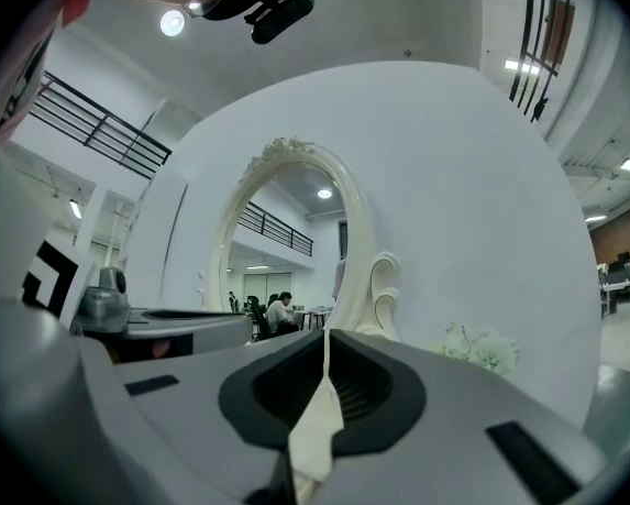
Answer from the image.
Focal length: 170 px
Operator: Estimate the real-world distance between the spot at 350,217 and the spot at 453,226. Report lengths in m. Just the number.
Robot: 0.214
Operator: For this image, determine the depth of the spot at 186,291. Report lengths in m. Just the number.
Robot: 0.664
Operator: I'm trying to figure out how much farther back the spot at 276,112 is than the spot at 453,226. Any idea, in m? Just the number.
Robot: 0.436
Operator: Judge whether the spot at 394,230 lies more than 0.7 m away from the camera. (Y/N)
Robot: N
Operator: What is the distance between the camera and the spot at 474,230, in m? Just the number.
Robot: 0.244
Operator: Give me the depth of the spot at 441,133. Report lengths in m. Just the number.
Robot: 0.314
